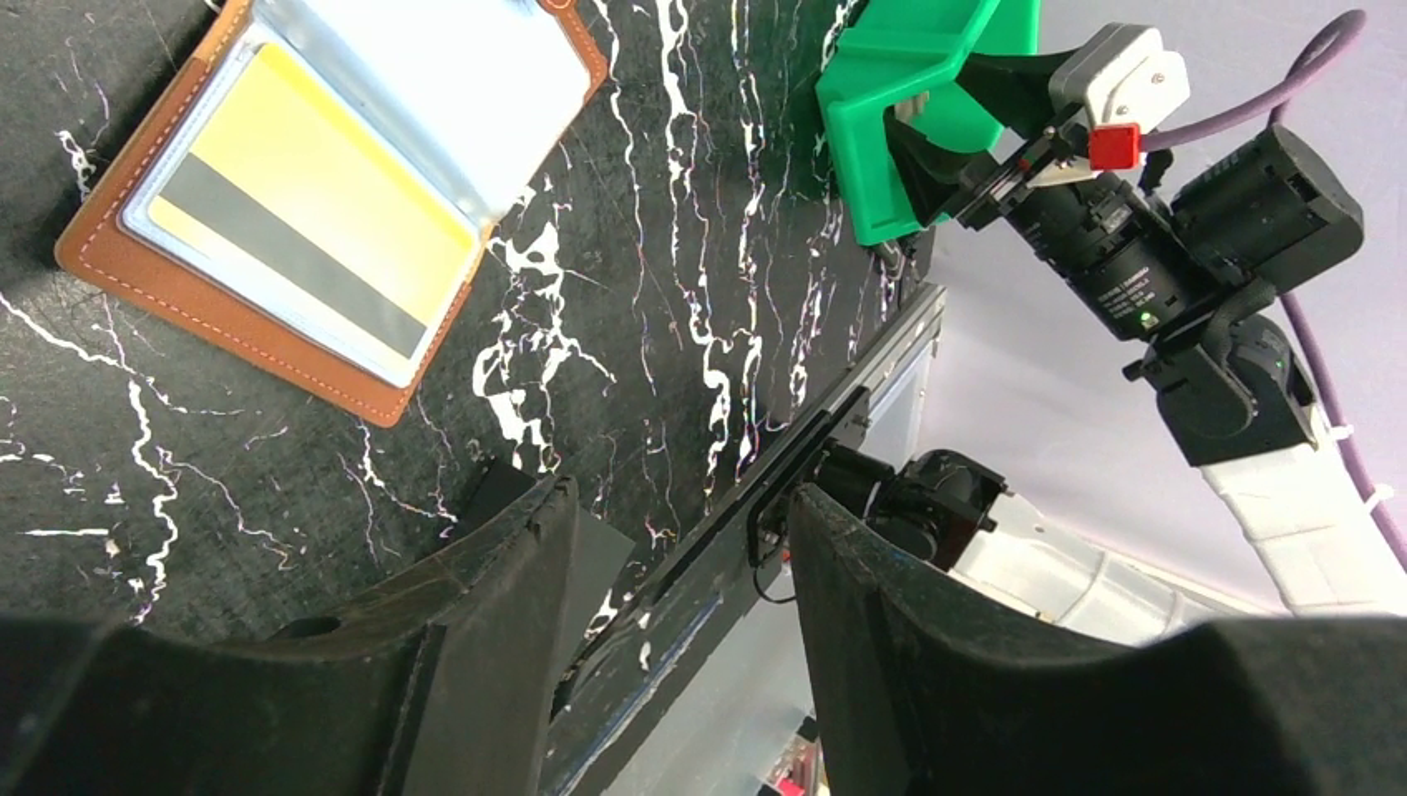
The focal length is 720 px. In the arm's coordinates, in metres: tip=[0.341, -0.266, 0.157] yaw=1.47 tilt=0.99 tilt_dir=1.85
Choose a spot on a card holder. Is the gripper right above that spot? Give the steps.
Card holder: at (105, 256)
Going straight down, the gripper lands at: (331, 330)
Error right in the image ≈ -0.044 m
Error up in the image ≈ 0.036 m
Image right, in the arm's axes = (cos(yaw), sin(yaw)) = (cos(1.47), sin(1.47)) = (0.101, 0.995)
Image up, in the arm's axes = (-sin(yaw), cos(yaw)) = (-0.995, 0.101)
Move = error right × image right + error up × image up = -0.044 × (0.101, 0.995) + 0.036 × (-0.995, 0.101) = (-0.040, -0.040) m
New position = tip + move = (0.341, -0.266) + (-0.040, -0.040) = (0.301, -0.306) m
Length of the move = √((-0.040)² + (-0.040)²) = 0.057 m
Lined up (within 0.02 m)? 0.057 ≥ 0.02, so no
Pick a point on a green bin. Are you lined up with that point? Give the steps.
Green bin: at (906, 45)
Going straight down, the gripper lands at: (331, 330)
Error right in the image ≈ 0.335 m
Error up in the image ≈ 0.052 m
Image right, in the arm's axes = (cos(yaw), sin(yaw)) = (cos(1.47), sin(1.47)) = (0.101, 0.995)
Image up, in the arm's axes = (-sin(yaw), cos(yaw)) = (-0.995, 0.101)
Move = error right × image right + error up × image up = 0.335 × (0.101, 0.995) + 0.052 × (-0.995, 0.101) = (-0.018, 0.339) m
New position = tip + move = (0.341, -0.266) + (-0.018, 0.339) = (0.323, 0.073) m
Length of the move = √((-0.018)² + 0.339²) = 0.339 m
Lined up (within 0.02 m)? 0.339 ≥ 0.02, so no
